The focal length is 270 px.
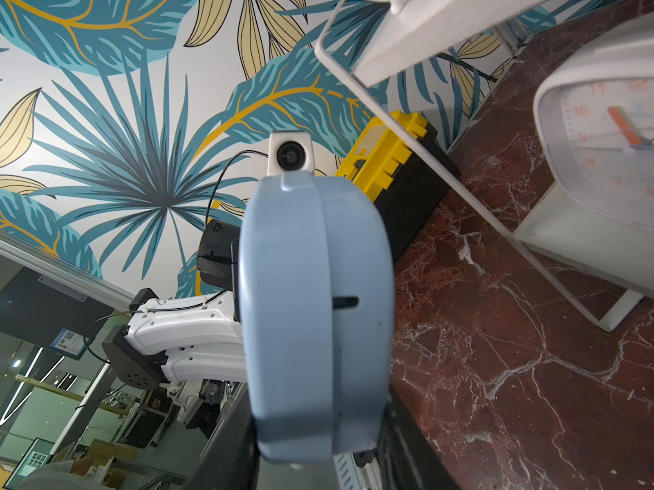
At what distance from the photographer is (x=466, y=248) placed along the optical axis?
18.41 inches

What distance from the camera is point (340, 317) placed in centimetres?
7.0

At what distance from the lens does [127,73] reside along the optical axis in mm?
520

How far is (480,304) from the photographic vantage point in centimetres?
40.1

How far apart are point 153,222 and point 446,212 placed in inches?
25.24

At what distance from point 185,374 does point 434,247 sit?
47.5 cm

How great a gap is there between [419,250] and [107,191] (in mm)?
673

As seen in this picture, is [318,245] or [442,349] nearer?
[318,245]

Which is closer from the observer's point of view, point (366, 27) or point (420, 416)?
point (420, 416)

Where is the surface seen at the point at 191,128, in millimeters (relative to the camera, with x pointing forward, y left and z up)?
(576, 292, 232)

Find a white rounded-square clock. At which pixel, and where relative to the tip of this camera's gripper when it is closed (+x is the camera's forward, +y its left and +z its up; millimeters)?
(632, 140), offset (42, -150, 96)

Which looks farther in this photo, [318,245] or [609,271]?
[609,271]

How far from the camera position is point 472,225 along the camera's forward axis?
0.481m

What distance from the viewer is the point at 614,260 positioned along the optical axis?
0.544 feet

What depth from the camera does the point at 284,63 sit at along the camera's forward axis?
57.9 cm

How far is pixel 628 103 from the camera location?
0.425 feet

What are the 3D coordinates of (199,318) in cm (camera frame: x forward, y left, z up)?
(35.5, 16.8, -8.9)

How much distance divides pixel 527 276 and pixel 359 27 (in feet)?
1.843
